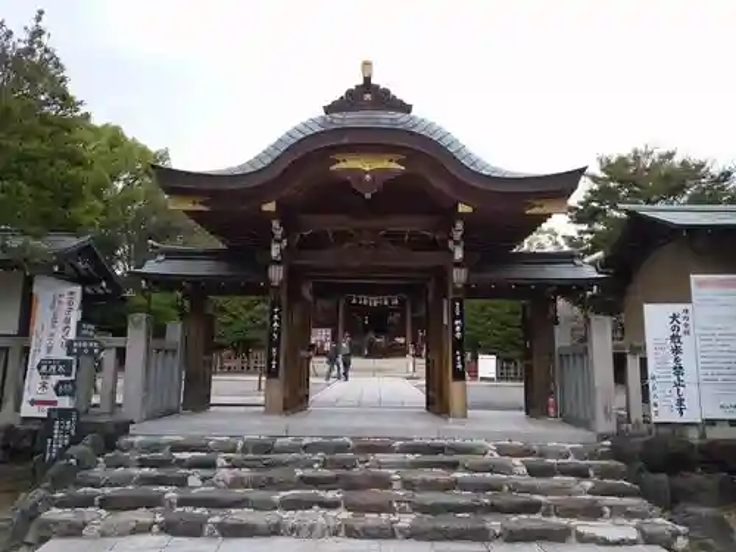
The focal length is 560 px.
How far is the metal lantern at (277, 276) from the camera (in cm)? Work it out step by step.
Edge pixels: (276, 263), (276, 286)
True size ~ 37.1 cm
Size in the image = 286 - 263 = 23 px
Depth = focal length * true size / size in the image = 560 * 37.1 / 23 = 903.3 cm
